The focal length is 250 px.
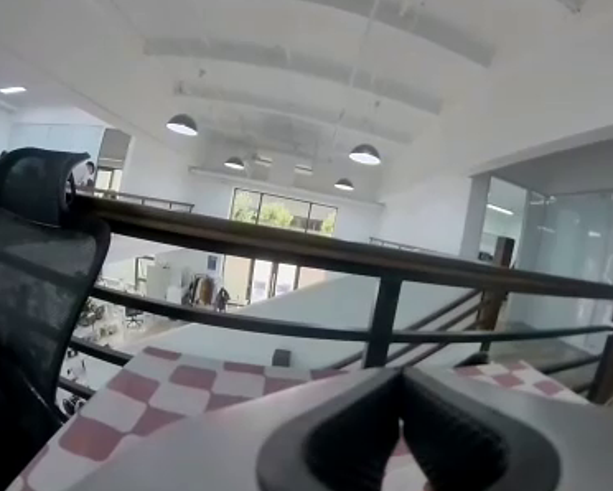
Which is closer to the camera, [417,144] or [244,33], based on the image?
[244,33]

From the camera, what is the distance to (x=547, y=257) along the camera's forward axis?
2823mm

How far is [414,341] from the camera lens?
61.5cm

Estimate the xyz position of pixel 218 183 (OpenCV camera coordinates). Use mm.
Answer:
(-2088, -1411, 5957)

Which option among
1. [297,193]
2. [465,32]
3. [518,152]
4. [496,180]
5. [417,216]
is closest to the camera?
[518,152]

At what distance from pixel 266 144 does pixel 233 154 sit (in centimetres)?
80.4

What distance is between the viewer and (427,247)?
12.972 ft

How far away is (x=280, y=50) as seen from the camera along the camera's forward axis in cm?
351.3

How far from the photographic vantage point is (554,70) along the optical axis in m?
1.22

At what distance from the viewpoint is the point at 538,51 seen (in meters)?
1.40

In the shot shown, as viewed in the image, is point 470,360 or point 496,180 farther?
point 496,180

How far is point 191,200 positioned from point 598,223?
25.790 ft

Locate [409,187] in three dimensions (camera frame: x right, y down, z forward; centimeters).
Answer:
(214.5, -128.6, 493.1)

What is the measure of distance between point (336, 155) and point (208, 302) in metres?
4.72

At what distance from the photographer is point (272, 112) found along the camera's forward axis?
4968 millimetres

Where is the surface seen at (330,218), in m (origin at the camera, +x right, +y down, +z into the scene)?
(0.537, -0.634, 5.826)

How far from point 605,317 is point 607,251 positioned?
0.95 meters

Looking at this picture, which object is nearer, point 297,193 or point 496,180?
point 496,180

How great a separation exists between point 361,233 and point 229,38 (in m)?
4.57

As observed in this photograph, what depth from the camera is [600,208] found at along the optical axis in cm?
190.1

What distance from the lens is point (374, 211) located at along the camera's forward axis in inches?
222.98

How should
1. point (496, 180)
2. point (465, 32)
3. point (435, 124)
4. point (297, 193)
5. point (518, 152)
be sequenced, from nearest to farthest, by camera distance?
point (518, 152) < point (465, 32) < point (496, 180) < point (435, 124) < point (297, 193)

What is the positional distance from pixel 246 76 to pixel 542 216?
5932mm
